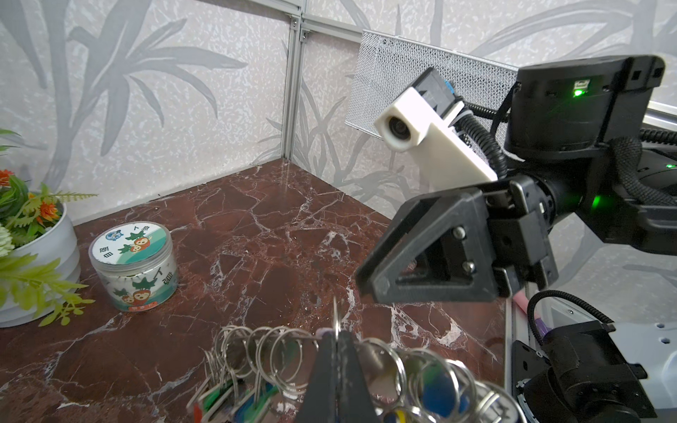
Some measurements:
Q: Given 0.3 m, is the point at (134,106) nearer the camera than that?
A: no
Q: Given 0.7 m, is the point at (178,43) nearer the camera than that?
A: yes
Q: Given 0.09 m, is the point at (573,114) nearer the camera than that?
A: no
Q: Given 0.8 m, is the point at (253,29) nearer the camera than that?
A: yes
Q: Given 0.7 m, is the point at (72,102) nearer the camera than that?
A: yes
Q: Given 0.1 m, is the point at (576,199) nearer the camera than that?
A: no
